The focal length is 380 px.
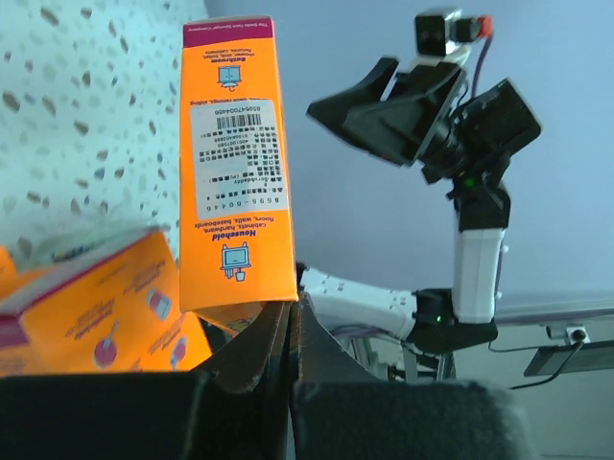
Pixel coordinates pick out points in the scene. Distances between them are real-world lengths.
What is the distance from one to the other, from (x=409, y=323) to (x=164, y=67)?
57.6cm

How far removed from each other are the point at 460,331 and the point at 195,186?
0.535 metres

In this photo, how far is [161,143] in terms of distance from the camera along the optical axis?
22.88 inches

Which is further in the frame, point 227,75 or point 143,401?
point 227,75

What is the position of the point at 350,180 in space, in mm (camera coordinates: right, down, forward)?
(85, -119, 852)

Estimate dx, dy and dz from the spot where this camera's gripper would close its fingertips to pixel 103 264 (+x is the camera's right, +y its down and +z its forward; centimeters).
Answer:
(-10.4, -0.7, 5.0)

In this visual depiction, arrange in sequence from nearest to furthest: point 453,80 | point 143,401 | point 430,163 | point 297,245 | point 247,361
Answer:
point 143,401 < point 247,361 < point 453,80 < point 430,163 < point 297,245

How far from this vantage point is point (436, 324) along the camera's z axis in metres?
0.574

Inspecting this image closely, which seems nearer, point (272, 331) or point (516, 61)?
point (272, 331)

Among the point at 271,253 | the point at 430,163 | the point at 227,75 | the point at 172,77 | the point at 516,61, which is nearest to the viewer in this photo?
the point at 271,253

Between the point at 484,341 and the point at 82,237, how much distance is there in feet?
1.850

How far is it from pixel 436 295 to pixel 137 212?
0.475m

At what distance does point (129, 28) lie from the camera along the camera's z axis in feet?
1.805

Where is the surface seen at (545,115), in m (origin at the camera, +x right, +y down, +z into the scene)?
(0.448, -0.227, 0.713)

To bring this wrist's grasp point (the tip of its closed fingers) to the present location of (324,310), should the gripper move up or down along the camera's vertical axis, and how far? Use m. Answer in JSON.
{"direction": "down", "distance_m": 0.102}

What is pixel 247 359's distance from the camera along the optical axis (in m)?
0.080

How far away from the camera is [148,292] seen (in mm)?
226

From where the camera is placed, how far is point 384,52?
74.5 centimetres

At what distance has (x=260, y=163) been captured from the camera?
0.137m

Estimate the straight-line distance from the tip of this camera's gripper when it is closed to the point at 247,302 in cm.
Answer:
3.0

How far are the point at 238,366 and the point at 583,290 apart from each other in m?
0.954

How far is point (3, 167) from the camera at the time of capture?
0.356 metres

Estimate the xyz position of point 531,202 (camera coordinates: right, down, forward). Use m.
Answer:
(0.456, -0.063, 0.772)

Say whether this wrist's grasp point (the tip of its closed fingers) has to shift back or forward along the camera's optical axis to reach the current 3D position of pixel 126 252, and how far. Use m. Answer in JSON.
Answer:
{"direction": "forward", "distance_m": 0.065}

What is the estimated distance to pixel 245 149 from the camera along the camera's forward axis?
138mm

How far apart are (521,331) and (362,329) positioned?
0.398 m
